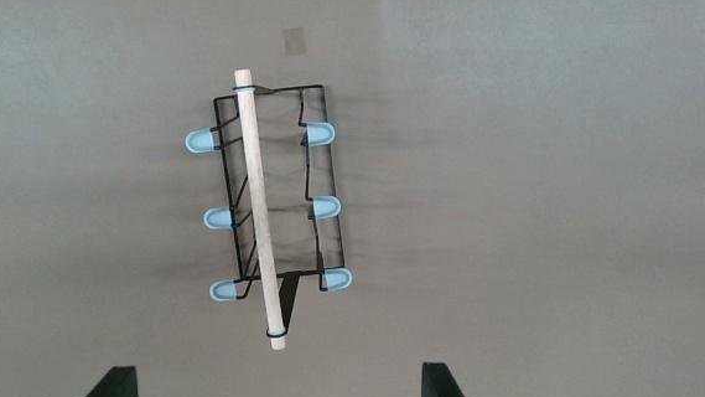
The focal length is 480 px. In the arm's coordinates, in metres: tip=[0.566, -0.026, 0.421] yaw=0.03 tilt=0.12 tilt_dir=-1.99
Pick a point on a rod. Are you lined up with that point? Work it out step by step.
Rod: pixel (243, 89)
Going straight down, the gripper lands at: (316, 199)
Offset right in the image ≈ -0.057 m
Offset up in the image ≈ 0.099 m
Image right, in the arm's axes = (cos(yaw), sin(yaw)) = (cos(0.03), sin(0.03)) = (1.000, 0.030)
Image up, in the arm's axes = (-sin(yaw), cos(yaw)) = (-0.030, 1.000)
Move = offset right * image right + offset up * image up = -0.057 * (1.000, 0.030) + 0.099 * (-0.030, 1.000) = (-0.060, 0.097) m
Target = tip + move = (0.566, -0.026) + (-0.060, 0.097) = (0.506, 0.071) m
Distance to move = sqrt((-0.060)^2 + 0.097^2) = 0.114 m
Lined up (within 0.02 m)? 0.114 >= 0.02, so no
